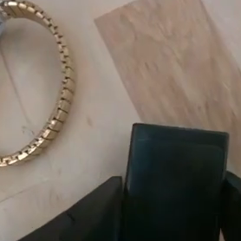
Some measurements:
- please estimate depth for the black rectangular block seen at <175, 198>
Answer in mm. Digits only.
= 93
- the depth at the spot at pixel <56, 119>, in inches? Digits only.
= 4.5
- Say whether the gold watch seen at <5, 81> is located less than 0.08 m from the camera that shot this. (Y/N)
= N.
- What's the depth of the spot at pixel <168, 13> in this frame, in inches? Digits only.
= 4.7
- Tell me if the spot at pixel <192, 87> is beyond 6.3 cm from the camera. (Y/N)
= Y.
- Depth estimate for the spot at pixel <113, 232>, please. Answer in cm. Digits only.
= 8.6
